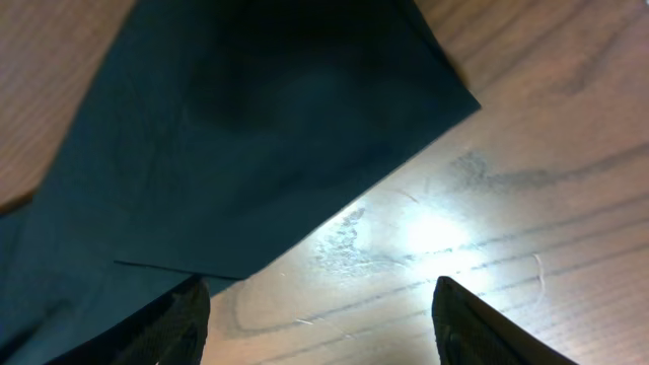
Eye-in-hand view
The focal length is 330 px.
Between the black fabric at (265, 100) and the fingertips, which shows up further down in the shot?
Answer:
the fingertips
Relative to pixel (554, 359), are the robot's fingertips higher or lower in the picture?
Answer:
higher
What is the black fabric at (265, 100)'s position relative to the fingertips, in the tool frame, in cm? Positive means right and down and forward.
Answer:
[-3, -4, +8]
